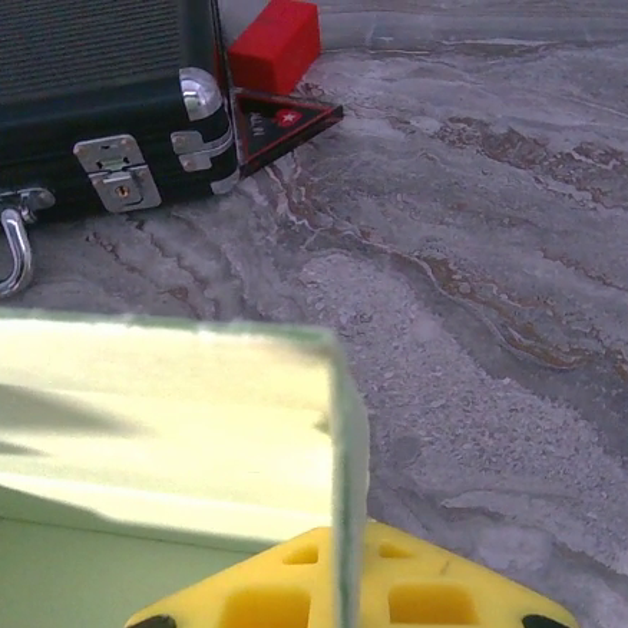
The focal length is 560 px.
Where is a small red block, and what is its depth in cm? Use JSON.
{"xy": [271, 56], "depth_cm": 30.3}
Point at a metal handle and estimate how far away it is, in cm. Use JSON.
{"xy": [19, 278], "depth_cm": 25.3}
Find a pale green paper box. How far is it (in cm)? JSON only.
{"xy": [79, 465], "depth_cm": 13.9}
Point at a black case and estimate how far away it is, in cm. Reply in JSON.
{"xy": [63, 108], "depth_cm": 23.1}
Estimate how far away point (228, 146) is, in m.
0.260
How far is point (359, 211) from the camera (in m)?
0.278
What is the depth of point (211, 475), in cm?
12.8
